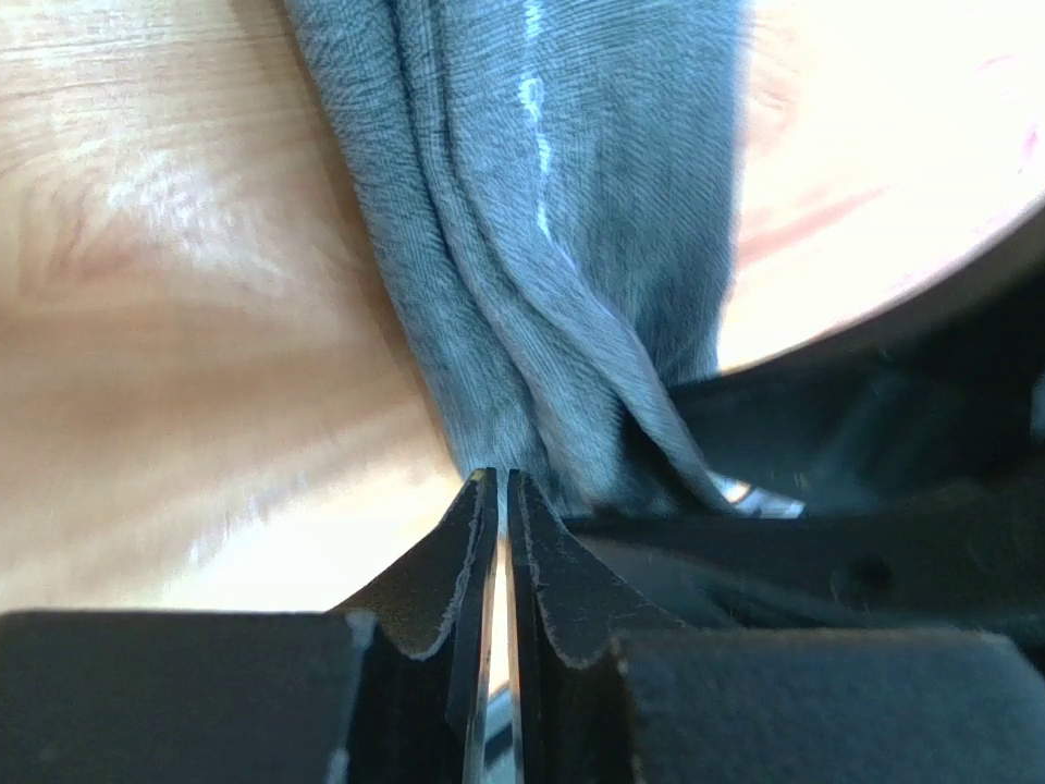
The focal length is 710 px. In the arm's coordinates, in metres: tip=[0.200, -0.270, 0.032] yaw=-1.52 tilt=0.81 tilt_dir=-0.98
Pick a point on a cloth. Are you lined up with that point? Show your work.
Cloth: pixel (531, 112)
Going straight down, the gripper lands at: (440, 448)
Error right in the picture: about 0.021 m
Error up in the picture: about 0.071 m
Picture right, in the arm's axes = (cos(yaw), sin(yaw)) = (cos(-1.52), sin(-1.52)) = (0.051, -0.999)
Picture up, in the arm's axes = (-sin(yaw), cos(yaw)) = (0.999, 0.051)
Move = error right * picture right + error up * picture up = 0.021 * (0.051, -0.999) + 0.071 * (0.999, 0.051) = (0.072, -0.017) m
New position = tip + move = (0.200, -0.270) + (0.072, -0.017) = (0.272, -0.287) m
Length of the move = sqrt(0.072^2 + (-0.017)^2) = 0.074 m
Lined up (within 0.02 m)? 0.074 >= 0.02, so no
